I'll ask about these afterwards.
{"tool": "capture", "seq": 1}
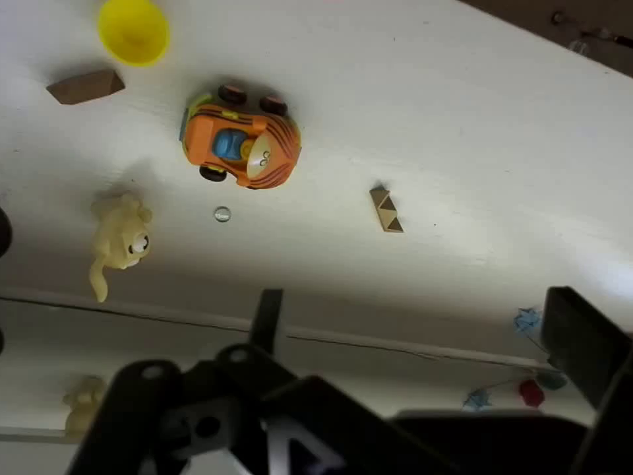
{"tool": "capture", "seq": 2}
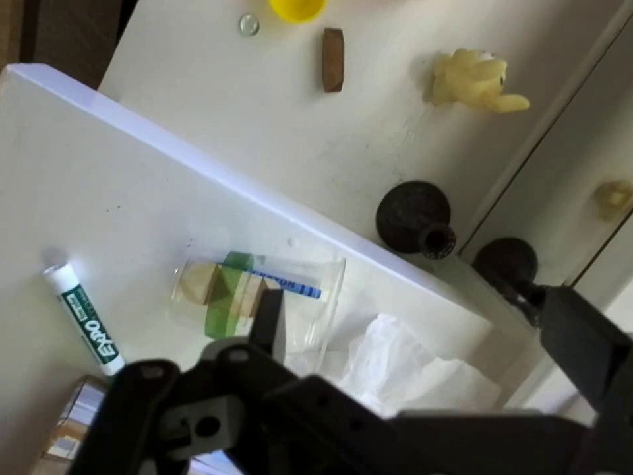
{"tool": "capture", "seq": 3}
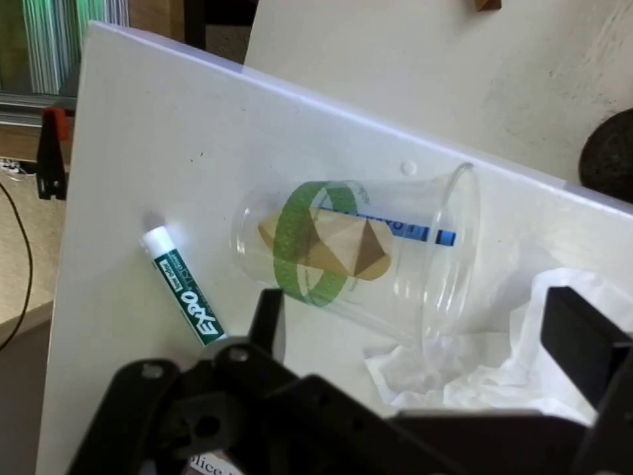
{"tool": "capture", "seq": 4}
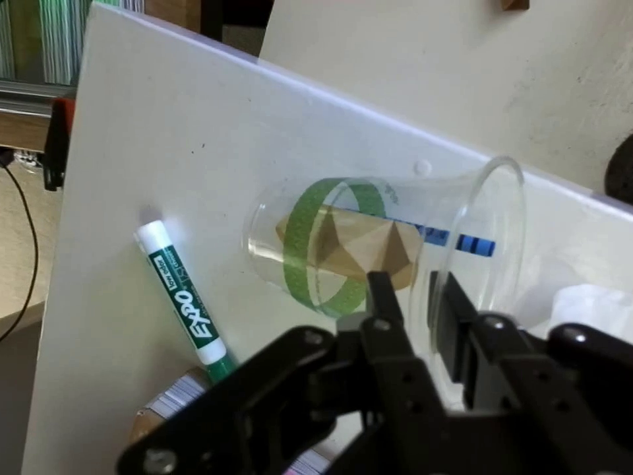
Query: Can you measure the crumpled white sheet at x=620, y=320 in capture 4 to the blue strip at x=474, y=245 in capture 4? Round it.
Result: 7 cm
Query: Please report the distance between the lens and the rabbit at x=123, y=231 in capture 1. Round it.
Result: The rabbit at x=123, y=231 in capture 1 sits about 48 cm away.
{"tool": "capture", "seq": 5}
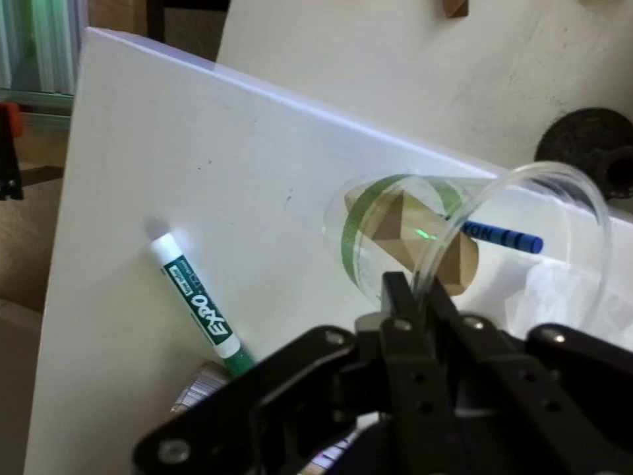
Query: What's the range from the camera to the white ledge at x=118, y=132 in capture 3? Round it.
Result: Looks like 31 cm.
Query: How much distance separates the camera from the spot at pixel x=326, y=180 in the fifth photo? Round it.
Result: I'd estimate 30 cm.
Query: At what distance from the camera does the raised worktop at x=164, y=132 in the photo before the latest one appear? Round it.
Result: Approximately 29 cm.
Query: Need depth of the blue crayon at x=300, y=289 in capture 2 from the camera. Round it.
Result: It's roughly 37 cm from the lens.
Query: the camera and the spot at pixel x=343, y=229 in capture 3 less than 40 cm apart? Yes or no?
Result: yes
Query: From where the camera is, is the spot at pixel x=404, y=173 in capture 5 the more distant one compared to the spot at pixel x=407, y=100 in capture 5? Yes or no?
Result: no
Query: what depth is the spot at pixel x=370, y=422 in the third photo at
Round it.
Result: It's 8 cm away.
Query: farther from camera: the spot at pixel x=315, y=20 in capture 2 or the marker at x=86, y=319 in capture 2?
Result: Farther: the spot at pixel x=315, y=20 in capture 2
